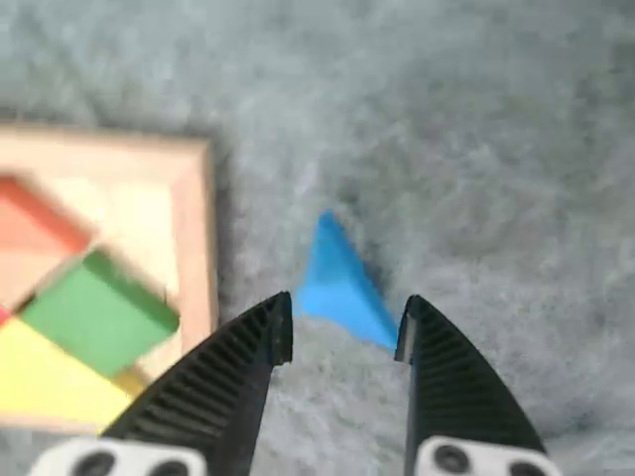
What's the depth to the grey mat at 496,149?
120 millimeters

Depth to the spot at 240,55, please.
111 millimeters

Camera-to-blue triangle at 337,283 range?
131 millimeters

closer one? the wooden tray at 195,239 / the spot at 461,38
The spot at 461,38

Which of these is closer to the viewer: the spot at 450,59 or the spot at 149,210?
The spot at 450,59

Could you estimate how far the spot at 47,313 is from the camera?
140 millimeters

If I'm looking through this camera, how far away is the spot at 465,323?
152 millimeters

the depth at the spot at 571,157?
121 millimeters

